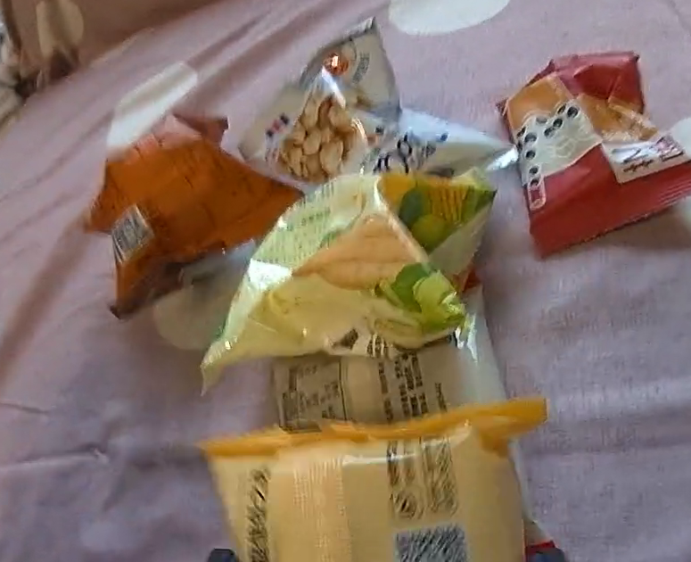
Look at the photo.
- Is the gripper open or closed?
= Open, with its tips apart
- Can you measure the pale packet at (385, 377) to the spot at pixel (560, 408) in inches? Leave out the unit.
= 1.9
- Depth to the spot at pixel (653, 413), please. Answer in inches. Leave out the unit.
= 4.9
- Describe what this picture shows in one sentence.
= Several colourful snack packets lie in a loose group on a pinkish-purple cloth with pale spots, with two dark gripper tips at the bottom edge.
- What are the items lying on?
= They are lying on a pinkish-purple cloth with pale round spots.
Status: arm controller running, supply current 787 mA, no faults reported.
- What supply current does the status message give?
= 787 mA
